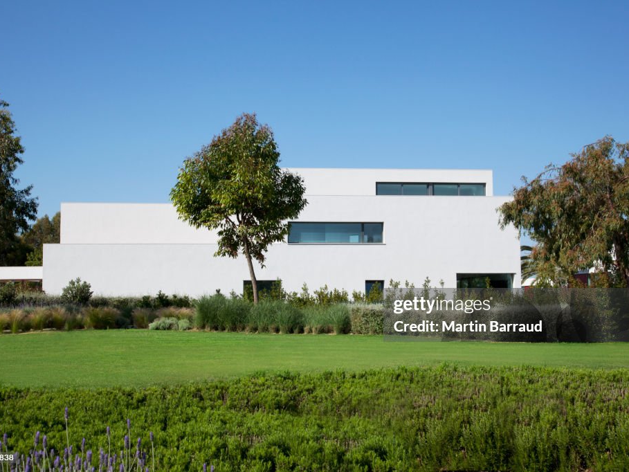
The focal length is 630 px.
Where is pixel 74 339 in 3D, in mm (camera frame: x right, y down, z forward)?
(-6269, 2700, 16340)

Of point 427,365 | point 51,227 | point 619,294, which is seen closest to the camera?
point 427,365

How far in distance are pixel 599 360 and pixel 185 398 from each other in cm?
834

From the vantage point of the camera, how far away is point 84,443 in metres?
4.83

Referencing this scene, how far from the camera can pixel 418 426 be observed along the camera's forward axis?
5.50m

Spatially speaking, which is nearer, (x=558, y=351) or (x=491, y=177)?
(x=558, y=351)

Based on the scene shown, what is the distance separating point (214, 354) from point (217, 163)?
11045 millimetres

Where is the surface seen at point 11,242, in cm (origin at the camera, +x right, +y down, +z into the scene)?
(-1812, 39, 3743)

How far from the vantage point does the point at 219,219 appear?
2226 centimetres

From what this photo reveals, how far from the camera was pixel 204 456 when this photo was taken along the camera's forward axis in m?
4.75

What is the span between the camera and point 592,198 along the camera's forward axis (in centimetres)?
2018

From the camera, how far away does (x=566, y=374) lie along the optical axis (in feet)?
26.8

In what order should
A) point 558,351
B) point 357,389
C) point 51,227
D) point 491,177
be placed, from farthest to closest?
point 51,227
point 491,177
point 558,351
point 357,389

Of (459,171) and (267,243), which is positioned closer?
(267,243)

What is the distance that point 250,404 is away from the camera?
664cm

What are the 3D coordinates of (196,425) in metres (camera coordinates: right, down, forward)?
(-1.03, 1.67, 5.50)

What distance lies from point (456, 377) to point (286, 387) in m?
2.22

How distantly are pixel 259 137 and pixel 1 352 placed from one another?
12202mm

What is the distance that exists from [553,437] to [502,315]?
42.9 ft

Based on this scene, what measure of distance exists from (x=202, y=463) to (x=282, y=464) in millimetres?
600

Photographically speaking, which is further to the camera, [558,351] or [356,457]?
[558,351]

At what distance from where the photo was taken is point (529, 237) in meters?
22.3

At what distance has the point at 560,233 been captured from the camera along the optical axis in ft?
68.1
